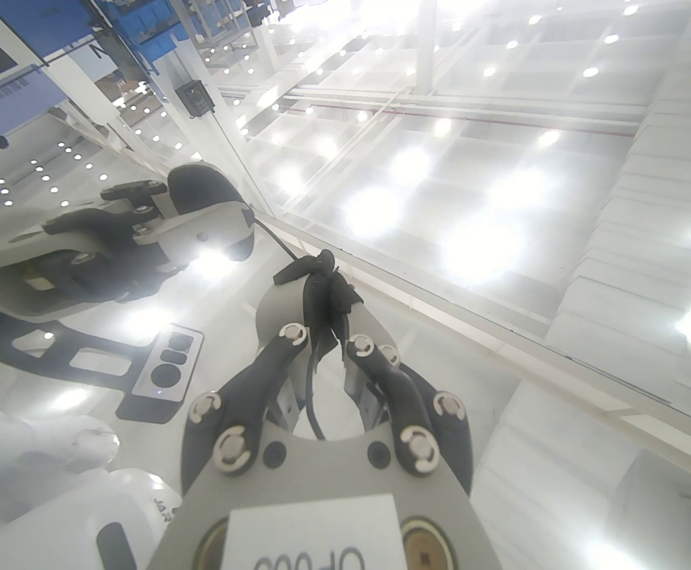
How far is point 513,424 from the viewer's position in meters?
2.254

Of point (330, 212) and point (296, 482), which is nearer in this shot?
point (296, 482)

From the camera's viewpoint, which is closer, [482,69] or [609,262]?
[609,262]

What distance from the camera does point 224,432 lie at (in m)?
0.068

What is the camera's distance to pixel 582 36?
150.80 inches

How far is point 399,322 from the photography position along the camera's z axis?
3.352 m

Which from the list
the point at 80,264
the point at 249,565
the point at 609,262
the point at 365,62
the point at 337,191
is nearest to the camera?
the point at 249,565

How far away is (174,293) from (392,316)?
4008 millimetres

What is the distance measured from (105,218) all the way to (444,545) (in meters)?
0.213

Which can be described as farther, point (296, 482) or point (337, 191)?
point (337, 191)

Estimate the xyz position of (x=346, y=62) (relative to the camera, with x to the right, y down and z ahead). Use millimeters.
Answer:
(301, -4741, 5183)

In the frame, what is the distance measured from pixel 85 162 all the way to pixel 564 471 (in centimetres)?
982.6

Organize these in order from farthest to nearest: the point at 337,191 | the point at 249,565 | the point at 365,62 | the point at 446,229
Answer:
the point at 365,62 → the point at 337,191 → the point at 446,229 → the point at 249,565

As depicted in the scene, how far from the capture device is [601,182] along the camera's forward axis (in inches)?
107.49

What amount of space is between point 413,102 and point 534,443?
4818 mm

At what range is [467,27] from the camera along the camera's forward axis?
14.099 feet

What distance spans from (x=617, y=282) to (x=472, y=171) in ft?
7.593

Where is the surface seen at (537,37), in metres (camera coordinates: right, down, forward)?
(3.471, -4.156, 4.071)

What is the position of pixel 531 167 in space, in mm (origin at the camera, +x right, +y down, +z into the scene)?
(2623, -1528, 3170)

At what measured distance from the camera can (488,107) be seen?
11.930 ft

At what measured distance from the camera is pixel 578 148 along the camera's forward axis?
3025 mm

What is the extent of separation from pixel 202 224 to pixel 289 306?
0.083 m

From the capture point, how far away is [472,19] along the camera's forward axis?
4250mm
